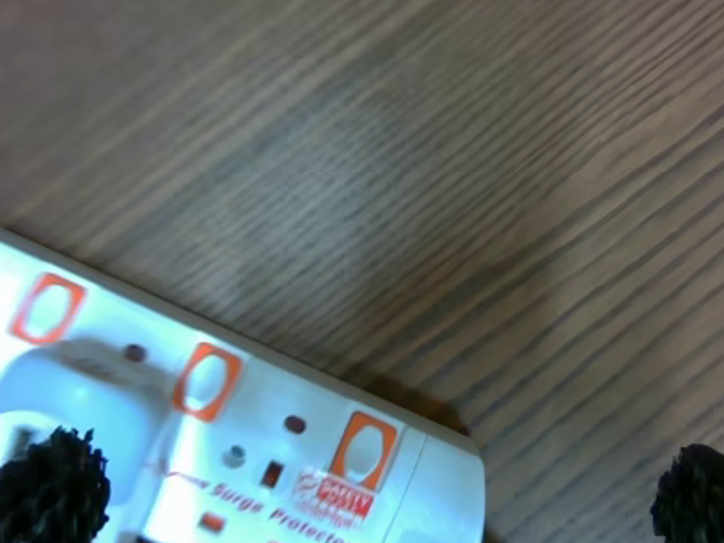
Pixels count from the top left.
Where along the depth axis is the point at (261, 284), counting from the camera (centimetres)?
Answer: 20.3 cm, roughly.
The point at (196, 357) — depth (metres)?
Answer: About 0.184 m.
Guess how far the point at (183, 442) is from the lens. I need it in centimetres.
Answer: It's about 17.9 cm away.
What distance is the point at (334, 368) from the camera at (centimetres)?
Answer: Close to 20.3 cm.
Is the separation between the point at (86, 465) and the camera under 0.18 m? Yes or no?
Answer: yes
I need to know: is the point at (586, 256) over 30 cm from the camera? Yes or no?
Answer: no
